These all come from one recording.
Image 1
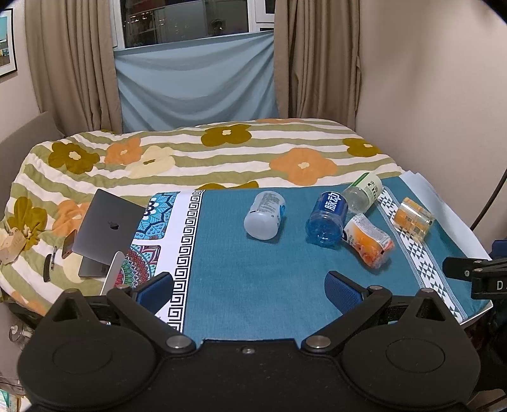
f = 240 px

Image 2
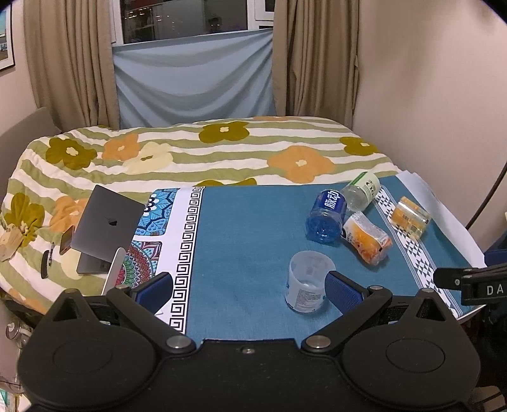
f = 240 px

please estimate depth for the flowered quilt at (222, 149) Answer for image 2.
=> about 104.3 cm
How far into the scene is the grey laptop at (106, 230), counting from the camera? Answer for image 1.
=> about 62.0 cm
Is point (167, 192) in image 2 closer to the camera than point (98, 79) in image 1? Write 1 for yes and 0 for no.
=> 1
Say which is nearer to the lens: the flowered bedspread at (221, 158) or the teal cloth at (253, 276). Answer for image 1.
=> the teal cloth
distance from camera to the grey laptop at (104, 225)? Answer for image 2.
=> about 61.6 cm
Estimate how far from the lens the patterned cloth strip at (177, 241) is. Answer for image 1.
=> about 42.0 cm
